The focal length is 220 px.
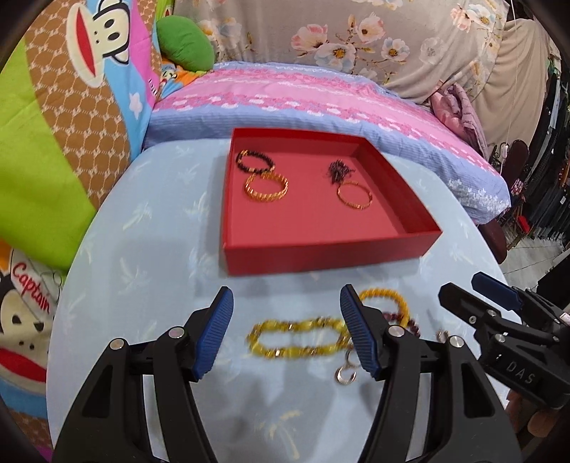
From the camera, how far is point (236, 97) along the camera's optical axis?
0.476 metres

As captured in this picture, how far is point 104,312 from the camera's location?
15.3 centimetres

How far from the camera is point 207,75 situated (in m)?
0.670

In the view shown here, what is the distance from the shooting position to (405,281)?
224mm

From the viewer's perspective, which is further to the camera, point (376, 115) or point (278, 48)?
point (278, 48)

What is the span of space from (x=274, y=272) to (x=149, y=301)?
12.8cm

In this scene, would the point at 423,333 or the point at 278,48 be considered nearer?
the point at 423,333

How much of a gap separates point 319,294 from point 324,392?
0.096m

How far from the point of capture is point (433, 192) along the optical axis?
367 mm

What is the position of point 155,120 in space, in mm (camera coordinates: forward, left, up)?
(382, 291, 248)

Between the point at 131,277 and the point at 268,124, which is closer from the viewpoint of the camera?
the point at 131,277

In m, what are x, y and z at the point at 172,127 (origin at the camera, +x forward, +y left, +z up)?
(0.398, 0.248, 0.229)

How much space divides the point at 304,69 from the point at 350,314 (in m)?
1.180

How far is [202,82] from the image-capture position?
0.585 m

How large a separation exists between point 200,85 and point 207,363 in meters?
0.754

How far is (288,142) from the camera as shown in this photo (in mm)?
355

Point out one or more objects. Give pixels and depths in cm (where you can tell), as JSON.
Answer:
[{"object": "yellow chain bracelet", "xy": [296, 343]}, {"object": "thin gold bangle", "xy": [355, 196]}, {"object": "gold bracelet", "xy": [266, 187]}, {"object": "red box", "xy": [321, 253], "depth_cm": 19.4}, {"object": "dark bead bracelet", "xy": [254, 160]}]

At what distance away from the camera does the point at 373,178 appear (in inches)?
13.76
